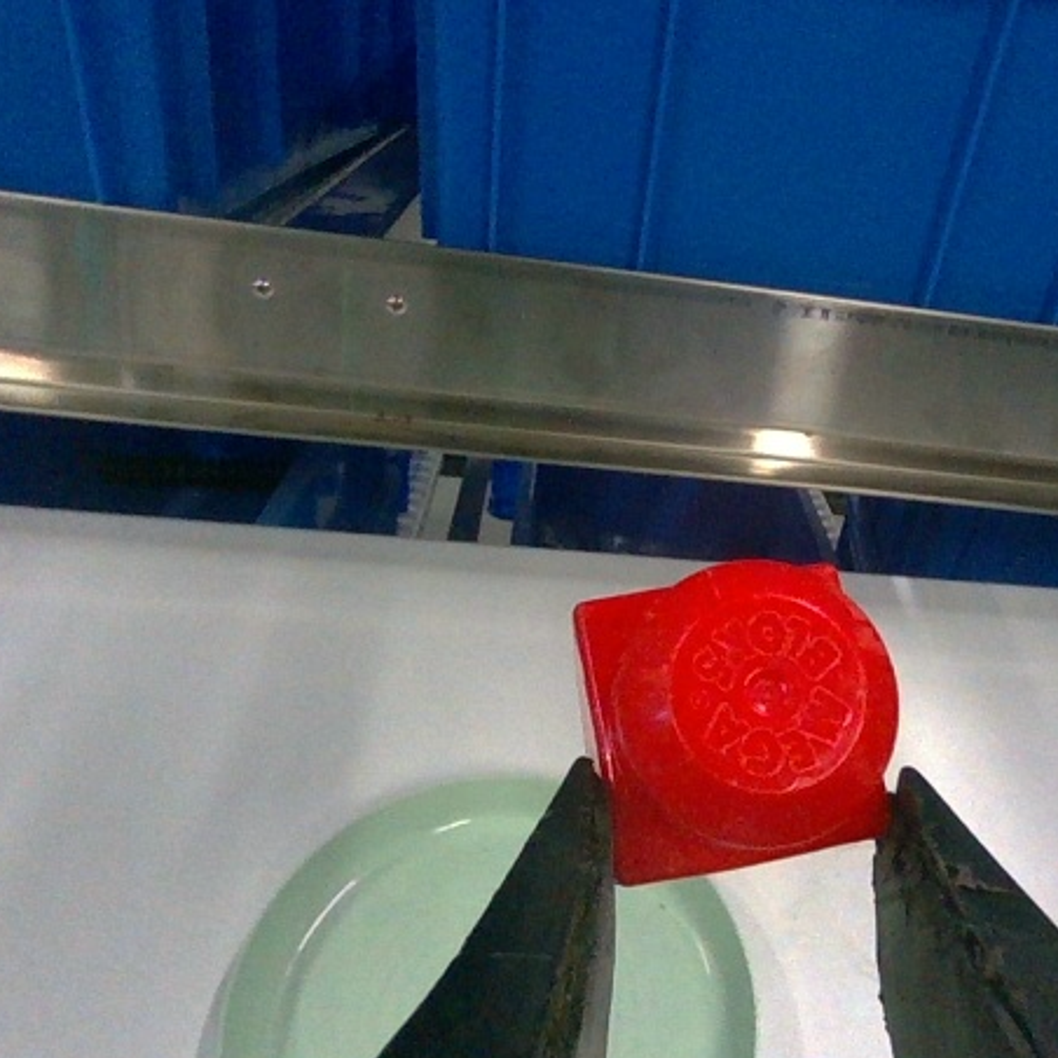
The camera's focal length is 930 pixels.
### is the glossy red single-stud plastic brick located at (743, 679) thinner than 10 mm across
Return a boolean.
false

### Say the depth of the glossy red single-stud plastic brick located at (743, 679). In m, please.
Approximately 0.097 m.

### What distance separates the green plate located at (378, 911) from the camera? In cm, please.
It's 36.0 cm away.

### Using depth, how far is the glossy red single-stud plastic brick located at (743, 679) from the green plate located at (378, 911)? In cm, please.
Straight line: 31.2 cm.

